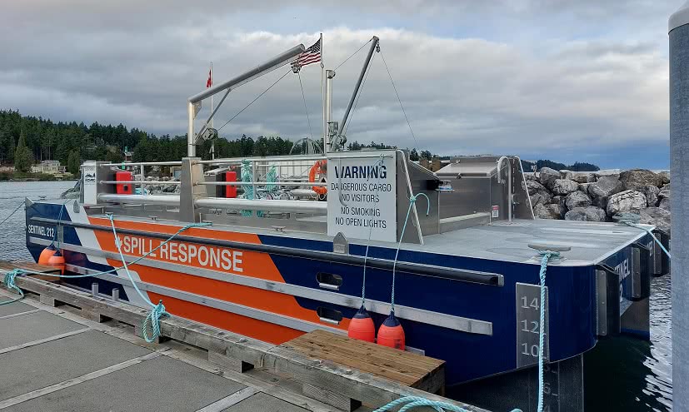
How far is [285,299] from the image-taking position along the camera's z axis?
15.8 ft

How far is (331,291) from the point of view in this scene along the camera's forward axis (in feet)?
14.5

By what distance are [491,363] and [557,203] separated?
14.4 m

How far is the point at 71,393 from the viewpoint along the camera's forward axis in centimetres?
332

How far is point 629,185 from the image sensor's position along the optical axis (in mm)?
15844

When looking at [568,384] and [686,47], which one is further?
[568,384]

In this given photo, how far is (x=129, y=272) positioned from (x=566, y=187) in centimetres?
1444

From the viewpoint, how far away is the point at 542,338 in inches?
124

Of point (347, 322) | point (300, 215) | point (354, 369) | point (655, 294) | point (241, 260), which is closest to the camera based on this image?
point (354, 369)

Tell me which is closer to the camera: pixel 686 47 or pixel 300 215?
pixel 686 47

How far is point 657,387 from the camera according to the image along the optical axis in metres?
4.90

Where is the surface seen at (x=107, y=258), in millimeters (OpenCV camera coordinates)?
(-3169, 700, 6945)

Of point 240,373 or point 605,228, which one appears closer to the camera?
point 240,373

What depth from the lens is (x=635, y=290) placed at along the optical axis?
4422 millimetres

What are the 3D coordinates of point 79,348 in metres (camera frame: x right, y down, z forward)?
(-2.12, 1.14, 4.16)

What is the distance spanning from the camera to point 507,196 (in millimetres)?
6164

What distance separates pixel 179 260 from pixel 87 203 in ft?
8.84

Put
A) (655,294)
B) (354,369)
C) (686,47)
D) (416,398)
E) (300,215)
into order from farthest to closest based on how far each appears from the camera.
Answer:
(655,294), (300,215), (354,369), (416,398), (686,47)

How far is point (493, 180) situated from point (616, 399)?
2482 mm

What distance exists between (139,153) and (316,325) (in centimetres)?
3588

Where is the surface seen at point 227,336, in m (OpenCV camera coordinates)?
(-0.86, 0.95, 3.79)

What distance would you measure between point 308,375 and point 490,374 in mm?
1274

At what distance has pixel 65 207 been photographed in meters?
7.67
